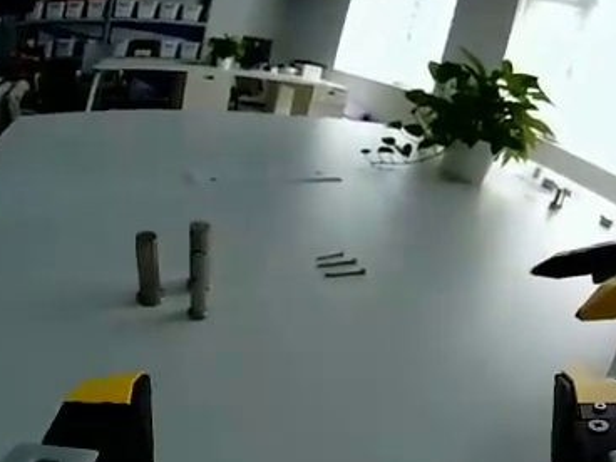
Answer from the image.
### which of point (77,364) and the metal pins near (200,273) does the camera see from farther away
The metal pins near (200,273).

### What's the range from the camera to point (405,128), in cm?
86.3cm.

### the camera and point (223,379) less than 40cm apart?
Yes.

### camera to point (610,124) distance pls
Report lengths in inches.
62.5in.

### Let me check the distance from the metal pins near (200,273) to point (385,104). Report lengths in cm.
363.1cm.

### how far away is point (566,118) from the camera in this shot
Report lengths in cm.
187.1cm.

